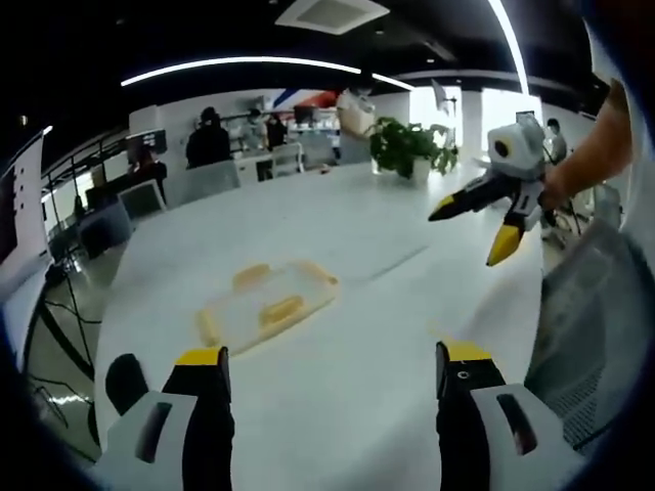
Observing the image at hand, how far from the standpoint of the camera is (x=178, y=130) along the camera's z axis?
10.702 ft

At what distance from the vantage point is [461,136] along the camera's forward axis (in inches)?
168.97

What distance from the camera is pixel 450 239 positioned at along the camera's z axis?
0.42 meters

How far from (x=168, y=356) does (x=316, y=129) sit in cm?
474.0

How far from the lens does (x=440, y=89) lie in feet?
5.25

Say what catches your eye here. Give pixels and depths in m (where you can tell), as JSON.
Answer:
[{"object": "clear plastic food container", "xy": [268, 303]}, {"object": "white table", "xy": [389, 246], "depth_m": 0.409}, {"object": "potted plant", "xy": [411, 146], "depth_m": 0.713}]

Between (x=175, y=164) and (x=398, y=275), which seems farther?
(x=175, y=164)

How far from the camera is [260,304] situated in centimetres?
28.1

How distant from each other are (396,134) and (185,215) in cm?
86.2

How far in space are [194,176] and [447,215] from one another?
3.880 ft

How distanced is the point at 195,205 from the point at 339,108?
1.25m

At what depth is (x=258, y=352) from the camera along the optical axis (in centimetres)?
21.3

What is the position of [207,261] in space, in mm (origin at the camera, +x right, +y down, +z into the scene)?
(-255, 31, 388)

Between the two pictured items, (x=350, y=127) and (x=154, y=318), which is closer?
(x=154, y=318)

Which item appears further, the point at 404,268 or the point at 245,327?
the point at 404,268

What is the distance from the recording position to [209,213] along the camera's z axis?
26.37 inches

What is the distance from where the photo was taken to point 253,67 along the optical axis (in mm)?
3178

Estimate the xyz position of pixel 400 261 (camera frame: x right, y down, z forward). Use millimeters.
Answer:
(115, 26, 359)
